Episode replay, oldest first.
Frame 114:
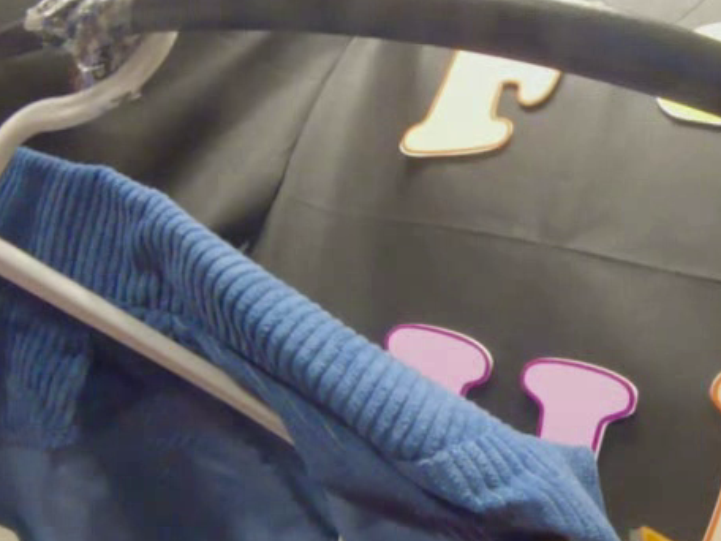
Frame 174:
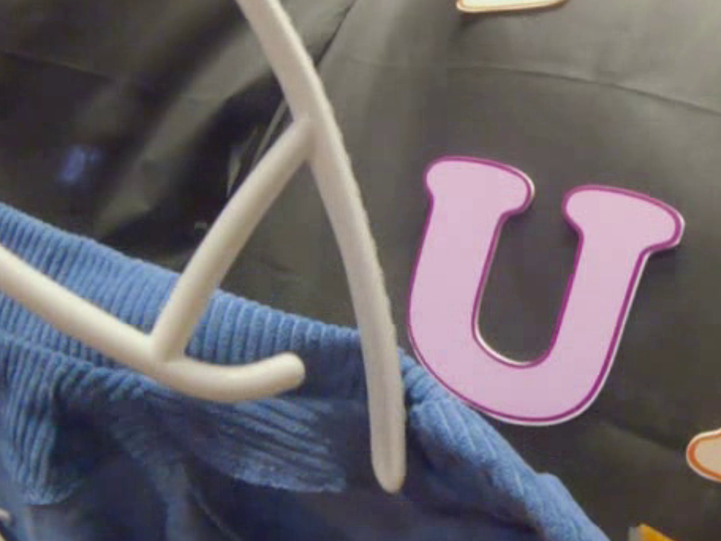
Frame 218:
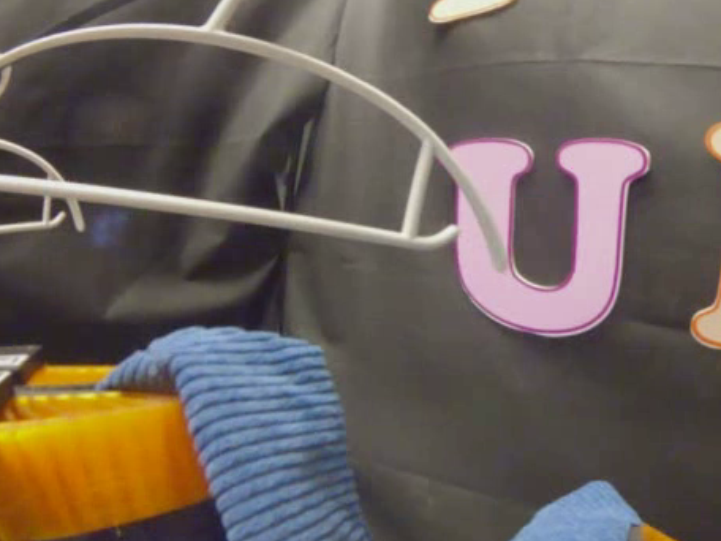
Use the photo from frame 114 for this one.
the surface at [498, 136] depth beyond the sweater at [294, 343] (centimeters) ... 51
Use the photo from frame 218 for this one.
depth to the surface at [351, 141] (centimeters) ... 86
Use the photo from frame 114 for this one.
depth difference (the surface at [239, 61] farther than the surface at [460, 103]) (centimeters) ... 11
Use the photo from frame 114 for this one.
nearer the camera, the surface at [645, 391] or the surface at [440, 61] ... surface at [645, 391]
